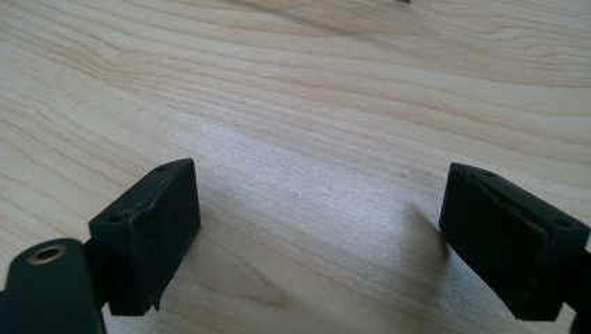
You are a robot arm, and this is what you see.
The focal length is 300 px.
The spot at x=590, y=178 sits 4 in from the camera.
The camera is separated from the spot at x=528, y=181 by 4 in.
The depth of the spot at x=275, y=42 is 6 in.
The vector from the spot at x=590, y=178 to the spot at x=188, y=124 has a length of 6 in.
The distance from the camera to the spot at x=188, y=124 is 5 in.
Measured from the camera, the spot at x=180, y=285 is 4 in away.
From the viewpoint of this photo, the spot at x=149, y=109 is 5 in away.
